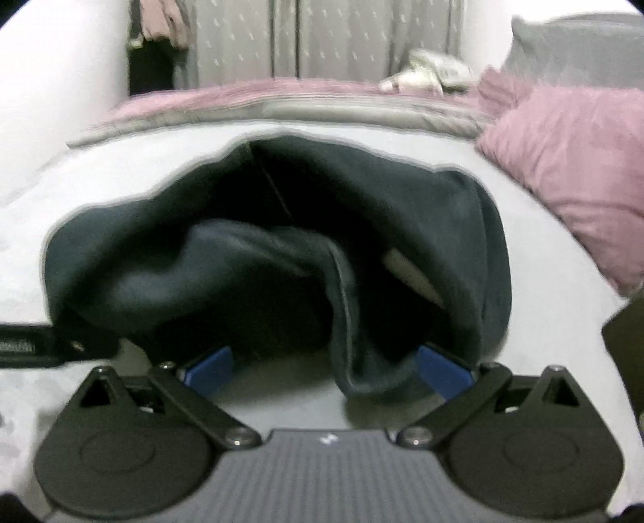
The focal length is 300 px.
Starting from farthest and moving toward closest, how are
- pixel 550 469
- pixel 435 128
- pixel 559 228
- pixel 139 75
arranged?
pixel 139 75, pixel 435 128, pixel 559 228, pixel 550 469

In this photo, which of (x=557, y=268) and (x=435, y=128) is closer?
(x=557, y=268)

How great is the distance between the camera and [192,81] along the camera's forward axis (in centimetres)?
188.4

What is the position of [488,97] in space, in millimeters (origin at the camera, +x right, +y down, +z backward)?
(660, -743, -945)

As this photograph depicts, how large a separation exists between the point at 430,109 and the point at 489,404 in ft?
3.066

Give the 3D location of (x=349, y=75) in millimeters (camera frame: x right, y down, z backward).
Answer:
(153, -1491, -1843)

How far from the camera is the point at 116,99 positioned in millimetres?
1576

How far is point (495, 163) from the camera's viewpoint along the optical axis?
0.635 m

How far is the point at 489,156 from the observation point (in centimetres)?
65.9

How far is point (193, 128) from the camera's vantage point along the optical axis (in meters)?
0.829

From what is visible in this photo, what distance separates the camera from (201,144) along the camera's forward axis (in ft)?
2.213

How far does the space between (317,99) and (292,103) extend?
0.257 ft

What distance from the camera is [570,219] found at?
0.388 metres

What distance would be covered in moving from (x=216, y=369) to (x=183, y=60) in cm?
268.1

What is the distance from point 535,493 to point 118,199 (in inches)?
24.81

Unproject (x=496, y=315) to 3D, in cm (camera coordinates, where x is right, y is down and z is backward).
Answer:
(14.6, 3.4, -23.0)

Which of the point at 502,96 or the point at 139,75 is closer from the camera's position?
the point at 502,96

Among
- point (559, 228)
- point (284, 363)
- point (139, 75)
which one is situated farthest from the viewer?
point (139, 75)

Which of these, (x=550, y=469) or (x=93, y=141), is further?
(x=93, y=141)

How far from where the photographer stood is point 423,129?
793mm

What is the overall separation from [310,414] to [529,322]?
237 millimetres

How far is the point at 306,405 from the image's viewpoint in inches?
7.91

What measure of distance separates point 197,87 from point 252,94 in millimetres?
1633
